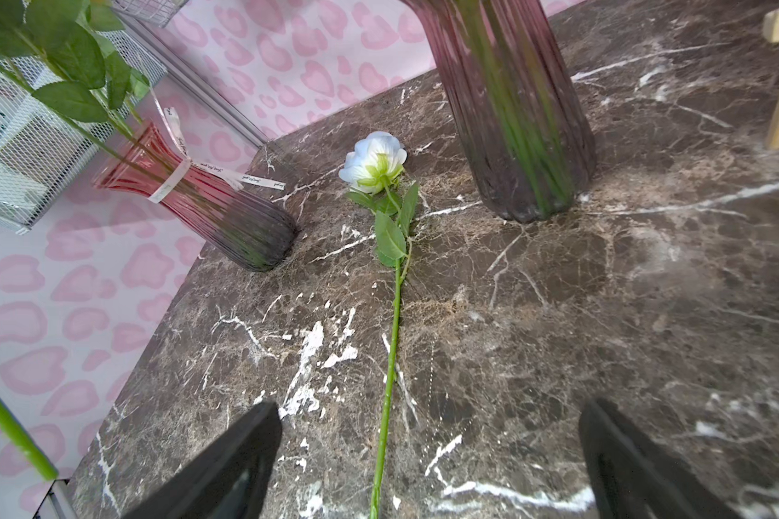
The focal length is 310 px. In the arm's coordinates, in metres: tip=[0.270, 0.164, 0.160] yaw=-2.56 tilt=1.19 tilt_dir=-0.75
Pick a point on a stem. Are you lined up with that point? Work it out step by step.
Stem: at (398, 293)
Going straight down, the gripper lands at: (546, 462)
Gap right in the picture ≈ -0.116 m
Gap up in the picture ≈ 0.141 m
Picture right, in the arm's axes = (cos(yaw), sin(yaw)) = (cos(-2.56), sin(-2.56)) = (-0.836, -0.549)
Picture up, in the arm's axes = (-sin(yaw), cos(yaw)) = (0.549, -0.836)
Move = gap right × picture right + gap up × picture up = -0.116 × (-0.836, -0.549) + 0.141 × (0.549, -0.836) = (0.174, -0.054) m
New position = tip + move = (0.270, 0.164) + (0.174, -0.054) = (0.444, 0.110) m
Length of the move = √(0.174² + (-0.054)²) = 0.182 m
Lined up (within 0.02 m)? 0.182 ≥ 0.02, so no
